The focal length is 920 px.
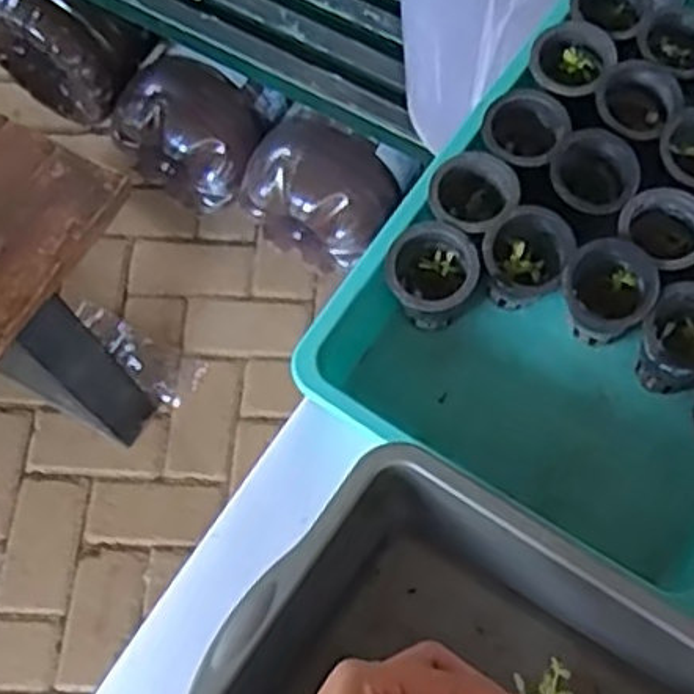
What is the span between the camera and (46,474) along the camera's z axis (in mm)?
1409

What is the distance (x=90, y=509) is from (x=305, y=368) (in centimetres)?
96.7

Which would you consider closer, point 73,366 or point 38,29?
point 73,366

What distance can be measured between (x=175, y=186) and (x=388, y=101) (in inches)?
19.37

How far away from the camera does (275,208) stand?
1386 millimetres

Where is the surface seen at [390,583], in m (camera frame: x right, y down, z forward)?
(0.025, 0.134, 0.515)

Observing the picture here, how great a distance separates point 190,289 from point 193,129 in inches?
10.58

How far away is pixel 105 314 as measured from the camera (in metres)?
1.52

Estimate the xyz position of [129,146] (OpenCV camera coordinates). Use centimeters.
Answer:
(-33.3, -30.7, 145.7)

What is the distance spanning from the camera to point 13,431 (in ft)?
4.73

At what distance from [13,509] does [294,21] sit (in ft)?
2.65

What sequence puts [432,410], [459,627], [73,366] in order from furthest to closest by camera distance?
[73,366] > [432,410] > [459,627]

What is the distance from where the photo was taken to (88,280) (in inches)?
60.46

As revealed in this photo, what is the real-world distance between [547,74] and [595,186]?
0.08 m

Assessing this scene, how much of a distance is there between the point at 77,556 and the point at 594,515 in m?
1.02

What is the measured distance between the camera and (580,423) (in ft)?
1.82

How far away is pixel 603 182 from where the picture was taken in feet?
1.83

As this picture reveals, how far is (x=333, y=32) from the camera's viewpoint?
3.942ft

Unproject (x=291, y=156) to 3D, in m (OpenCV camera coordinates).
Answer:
(-0.079, -0.274, 1.350)

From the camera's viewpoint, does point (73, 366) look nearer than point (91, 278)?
Yes

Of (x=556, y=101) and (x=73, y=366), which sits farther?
(x=73, y=366)

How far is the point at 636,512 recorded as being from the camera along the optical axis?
1.736 feet

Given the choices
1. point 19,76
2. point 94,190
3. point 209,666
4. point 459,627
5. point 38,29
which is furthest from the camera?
point 19,76
